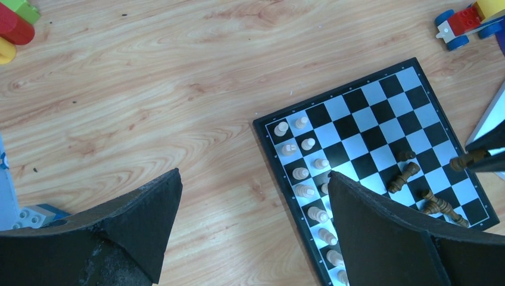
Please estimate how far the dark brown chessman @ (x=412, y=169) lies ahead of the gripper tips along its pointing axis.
12.6 cm

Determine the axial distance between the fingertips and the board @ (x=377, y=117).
19.9 cm

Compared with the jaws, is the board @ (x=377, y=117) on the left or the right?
right

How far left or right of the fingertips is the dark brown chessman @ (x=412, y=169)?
right by 22.6 cm

